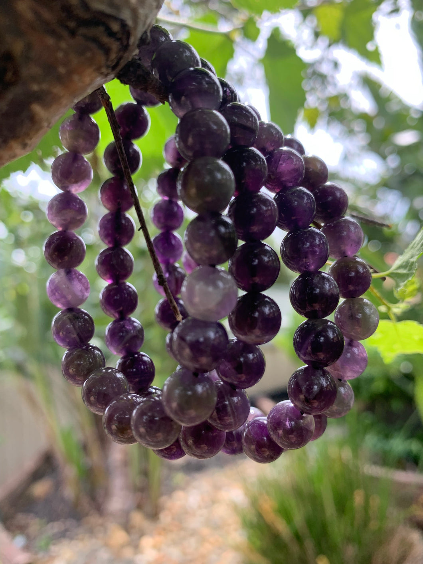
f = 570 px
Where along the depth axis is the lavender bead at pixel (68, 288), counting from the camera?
10.5 cm

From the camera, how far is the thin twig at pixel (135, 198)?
9.4 cm

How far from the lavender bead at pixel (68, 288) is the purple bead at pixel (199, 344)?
3.7 cm

